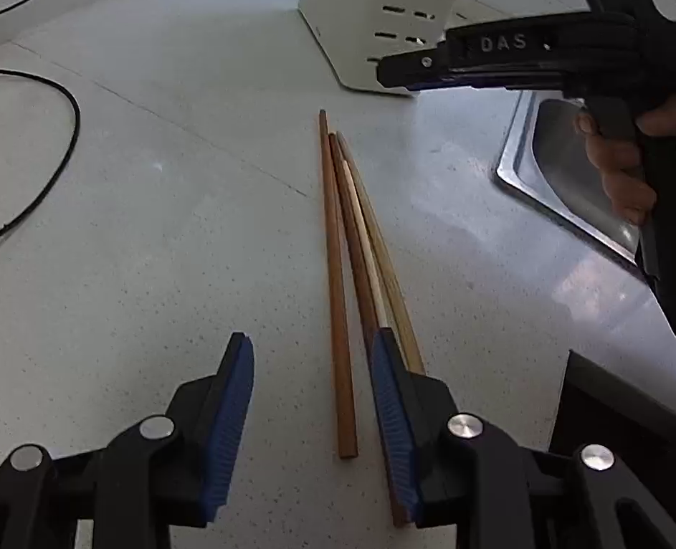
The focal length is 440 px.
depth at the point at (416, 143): 0.334m
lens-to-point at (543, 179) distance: 0.371m
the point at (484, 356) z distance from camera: 0.227m
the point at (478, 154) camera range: 0.348m
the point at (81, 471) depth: 0.071m
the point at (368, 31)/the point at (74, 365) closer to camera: the point at (74, 365)
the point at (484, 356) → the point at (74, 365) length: 0.204m
